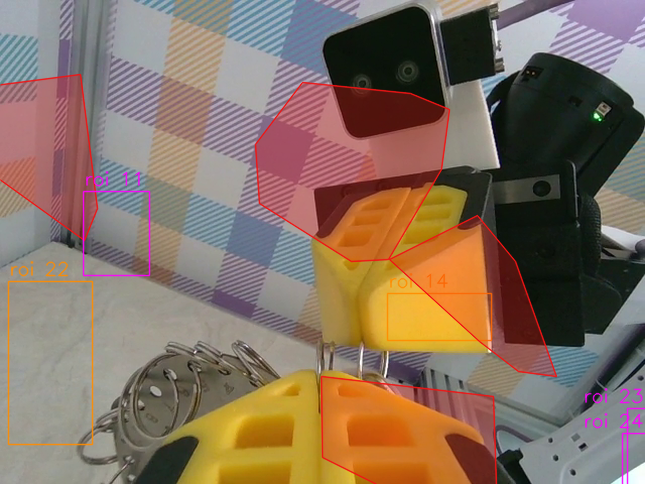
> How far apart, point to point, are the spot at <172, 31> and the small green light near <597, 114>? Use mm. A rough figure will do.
About 606 mm.
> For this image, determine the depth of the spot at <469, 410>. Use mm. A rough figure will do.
About 697 mm.
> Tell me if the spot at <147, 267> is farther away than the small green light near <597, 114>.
Yes.
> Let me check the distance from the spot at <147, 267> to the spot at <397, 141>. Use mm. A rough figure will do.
About 734 mm.
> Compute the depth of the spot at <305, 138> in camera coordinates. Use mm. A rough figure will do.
About 637 mm.
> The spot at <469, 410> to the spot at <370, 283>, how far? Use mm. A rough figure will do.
About 718 mm.
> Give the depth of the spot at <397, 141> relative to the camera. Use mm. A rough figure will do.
About 165 mm.
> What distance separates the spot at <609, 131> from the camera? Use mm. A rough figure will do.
About 194 mm.
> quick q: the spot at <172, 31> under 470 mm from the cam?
No.
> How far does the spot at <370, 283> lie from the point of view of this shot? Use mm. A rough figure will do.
About 91 mm.
